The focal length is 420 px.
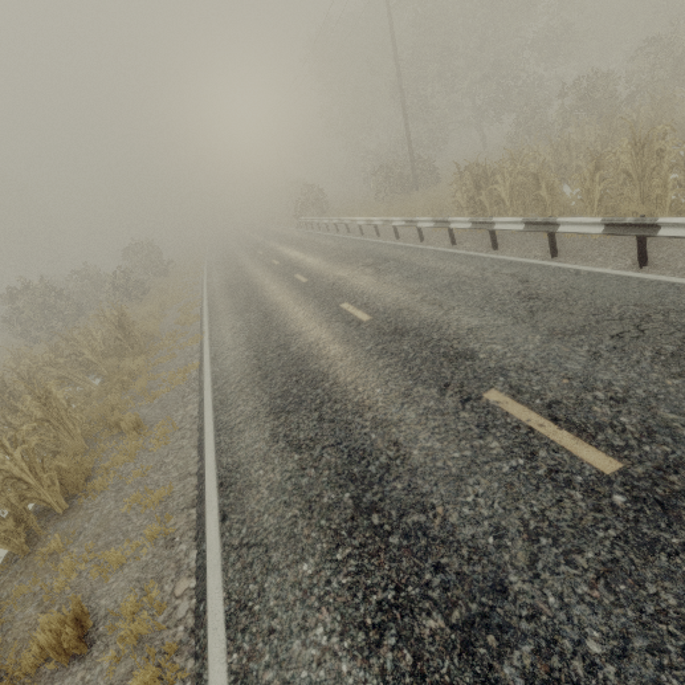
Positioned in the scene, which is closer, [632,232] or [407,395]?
[407,395]

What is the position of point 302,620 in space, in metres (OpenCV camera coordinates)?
(-0.32, 2.26, 3.37)

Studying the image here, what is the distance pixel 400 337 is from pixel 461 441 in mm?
3211

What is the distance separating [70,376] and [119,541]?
9259mm

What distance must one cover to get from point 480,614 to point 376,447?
2240 mm

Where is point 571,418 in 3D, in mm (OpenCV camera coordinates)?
(2322, 771, 4292)

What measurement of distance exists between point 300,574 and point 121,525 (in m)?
3.40

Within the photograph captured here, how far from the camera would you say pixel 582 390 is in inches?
182

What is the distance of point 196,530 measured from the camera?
5.07m

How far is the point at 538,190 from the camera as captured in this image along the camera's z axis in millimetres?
11245

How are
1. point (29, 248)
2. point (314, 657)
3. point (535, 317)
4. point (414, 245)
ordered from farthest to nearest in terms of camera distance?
point (29, 248)
point (414, 245)
point (535, 317)
point (314, 657)

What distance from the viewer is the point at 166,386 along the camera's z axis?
33.5ft

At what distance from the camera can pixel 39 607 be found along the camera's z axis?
16.0 feet

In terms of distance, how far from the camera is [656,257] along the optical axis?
24.8ft

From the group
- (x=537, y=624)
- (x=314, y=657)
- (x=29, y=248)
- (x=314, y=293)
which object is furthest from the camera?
(x=29, y=248)

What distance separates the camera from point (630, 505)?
10.6 feet

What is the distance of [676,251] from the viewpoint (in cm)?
752

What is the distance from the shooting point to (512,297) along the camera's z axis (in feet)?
24.7

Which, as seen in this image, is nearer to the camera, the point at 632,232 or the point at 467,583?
the point at 467,583

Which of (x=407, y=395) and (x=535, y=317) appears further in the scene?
(x=535, y=317)

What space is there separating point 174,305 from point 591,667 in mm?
21564
